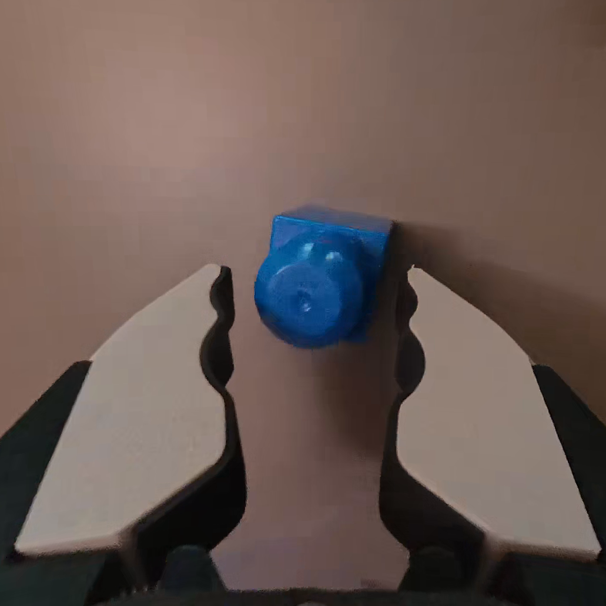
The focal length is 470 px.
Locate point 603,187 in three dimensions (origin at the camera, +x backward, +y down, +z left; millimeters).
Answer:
(-140, -35, -91)

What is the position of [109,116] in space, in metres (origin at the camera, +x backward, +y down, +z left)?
(-0.171, -0.066, 0.068)

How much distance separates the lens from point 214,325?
101 millimetres

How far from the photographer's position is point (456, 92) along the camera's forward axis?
143 mm

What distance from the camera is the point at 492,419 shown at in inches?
3.11

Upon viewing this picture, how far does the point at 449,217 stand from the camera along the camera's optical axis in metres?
0.153

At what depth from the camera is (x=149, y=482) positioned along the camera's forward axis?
69mm

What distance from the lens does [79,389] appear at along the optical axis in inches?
3.36

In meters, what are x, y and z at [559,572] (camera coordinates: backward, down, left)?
(-0.058, 0.034, -0.032)

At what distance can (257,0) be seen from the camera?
0.491 feet

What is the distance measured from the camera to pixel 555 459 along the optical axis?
0.236ft

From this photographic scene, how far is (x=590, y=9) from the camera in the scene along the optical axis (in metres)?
0.130
